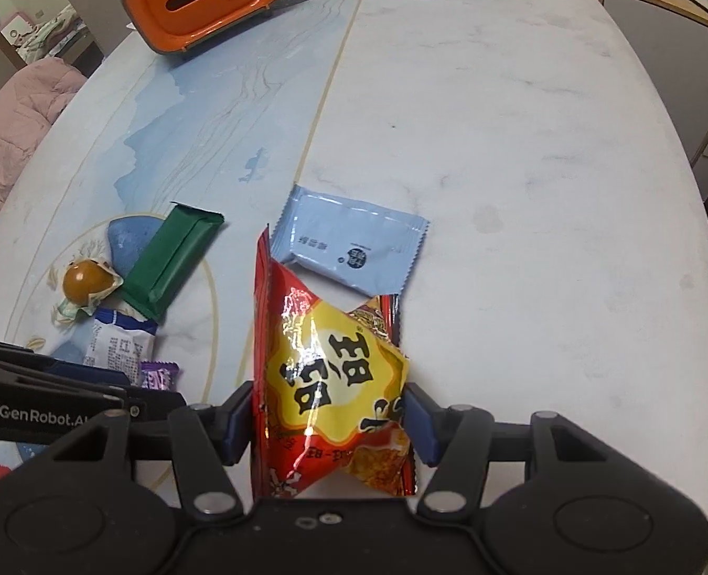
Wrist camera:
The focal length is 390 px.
As the crow flies, the point at (193, 235) to the red chip bag @ (330, 377) is 18.6 cm.
From the lens, the point at (385, 484) is about 13.0 cm away.
Seen from the camera, the point at (147, 49) lies at a depth of 46.7 cm.
The camera depth at the point at (515, 91) is 27.5 cm.
Going straight from the point at (385, 484) to the point at (174, 306) covers 18.7 cm.
In this image, the depth of the red chip bag @ (330, 377) is roughly 11.8 cm.
